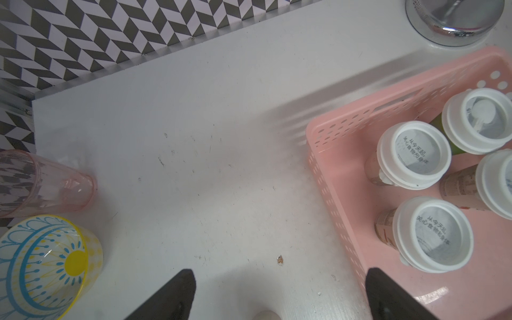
Input: Compute the lateral displacement of the pink basket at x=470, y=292 from the center of the fingertips. In mm, please.
Output: The left/right displacement of the pink basket relative to the tool tip is 265 mm right.
Input: To have my jaws aim straight at the pink basket, which way in my camera view: up or down?
Output: Per the wrist feed, pointing the jaws at the pink basket needs a move down.
Input: How far must the jaws travel forward to reach the level of the pink basket? In mm, please.
Output: Along the tool axis, the pink basket sits beyond the tool tip by 76 mm.
